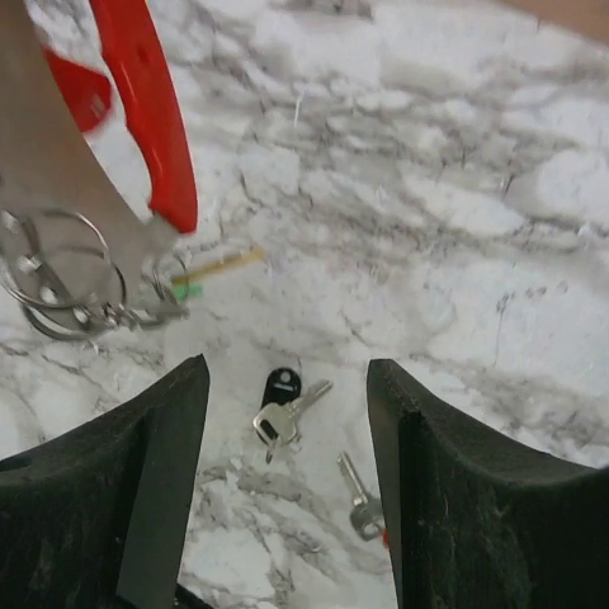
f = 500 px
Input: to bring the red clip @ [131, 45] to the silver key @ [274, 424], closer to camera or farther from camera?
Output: farther
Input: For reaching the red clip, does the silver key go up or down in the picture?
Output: up
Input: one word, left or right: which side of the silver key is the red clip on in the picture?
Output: left
